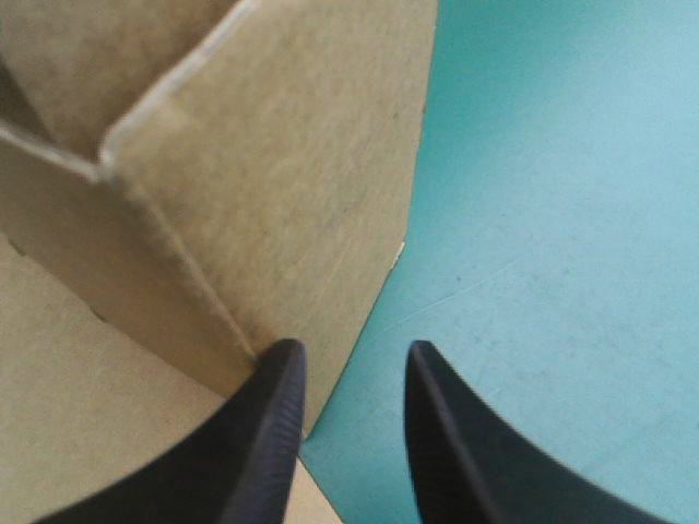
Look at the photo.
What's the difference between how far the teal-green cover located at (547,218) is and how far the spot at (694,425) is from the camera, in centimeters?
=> 3.8 cm
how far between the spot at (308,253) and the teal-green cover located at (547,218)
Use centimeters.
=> 16.6 cm
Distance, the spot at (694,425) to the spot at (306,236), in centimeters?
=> 19.1 cm
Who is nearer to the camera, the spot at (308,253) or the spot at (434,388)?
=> the spot at (434,388)
